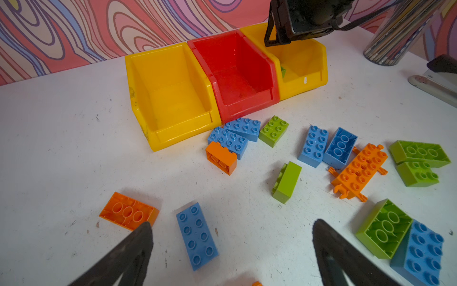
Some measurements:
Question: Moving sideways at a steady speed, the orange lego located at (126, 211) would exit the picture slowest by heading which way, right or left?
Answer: Right.

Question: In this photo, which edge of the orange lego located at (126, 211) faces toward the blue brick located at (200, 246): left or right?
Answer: Right.

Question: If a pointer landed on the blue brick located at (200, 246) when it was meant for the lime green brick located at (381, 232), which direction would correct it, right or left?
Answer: Right.

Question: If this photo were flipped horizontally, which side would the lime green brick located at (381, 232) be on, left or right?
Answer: Left.

